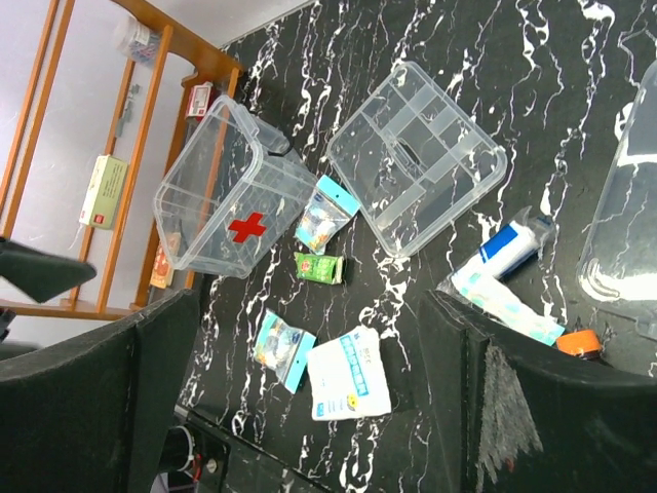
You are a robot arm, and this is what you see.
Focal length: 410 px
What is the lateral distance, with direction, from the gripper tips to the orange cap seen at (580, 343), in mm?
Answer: Right 201 mm.
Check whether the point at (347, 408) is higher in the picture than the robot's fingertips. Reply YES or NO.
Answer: NO.
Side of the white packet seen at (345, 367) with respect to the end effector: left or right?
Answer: Right.
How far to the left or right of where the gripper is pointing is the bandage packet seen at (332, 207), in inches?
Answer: Right 0.7 in.
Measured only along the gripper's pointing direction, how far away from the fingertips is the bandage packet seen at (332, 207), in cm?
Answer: Around 30.1 cm.
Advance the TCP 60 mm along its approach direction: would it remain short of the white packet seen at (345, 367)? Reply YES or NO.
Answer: YES.
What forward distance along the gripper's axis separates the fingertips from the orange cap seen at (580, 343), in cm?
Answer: Around 5.4 cm.
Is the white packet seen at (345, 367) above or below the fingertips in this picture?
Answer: Below.
